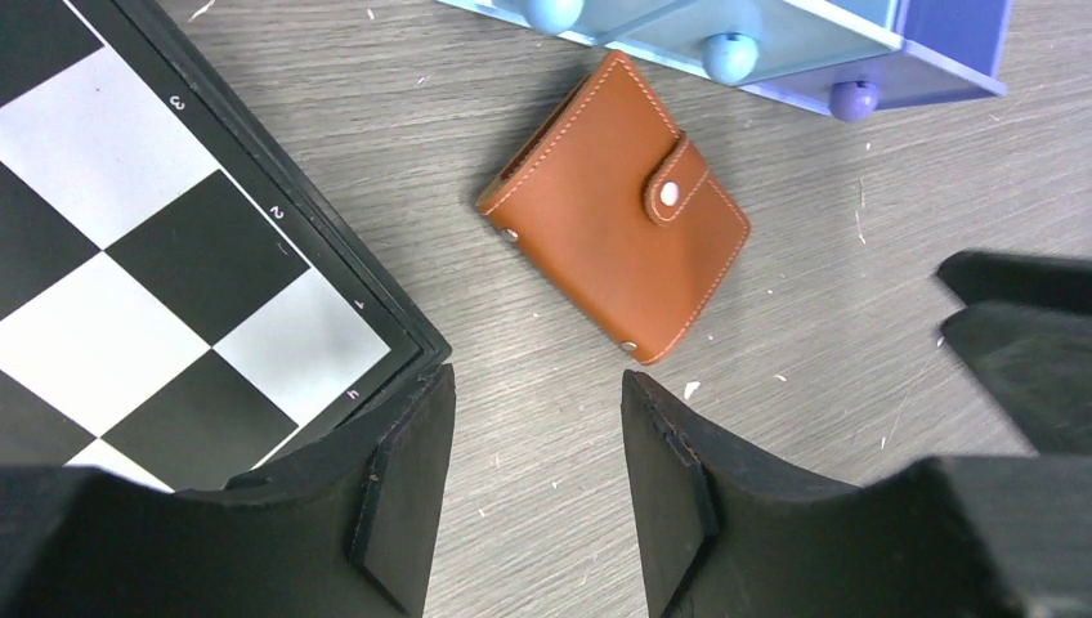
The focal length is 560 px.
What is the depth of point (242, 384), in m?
0.161
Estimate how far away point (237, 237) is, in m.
0.154
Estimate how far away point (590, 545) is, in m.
0.263
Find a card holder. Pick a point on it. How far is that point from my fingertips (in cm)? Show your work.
Where the fingertips would meet: at (534, 378), depth ≈ 14.9 cm
Card holder: at (608, 202), depth ≈ 20.9 cm
Forward = object depth - fingertip depth = 20.9 - 14.9 = 6.0 cm
Right of the fingertips ≈ 2.7 cm
Down from the fingertips ≈ -5.9 cm
Straight-line distance = √(forward² + right² + down²) = √(6.0² + 2.7² + (-5.9)²) = 8.8 cm
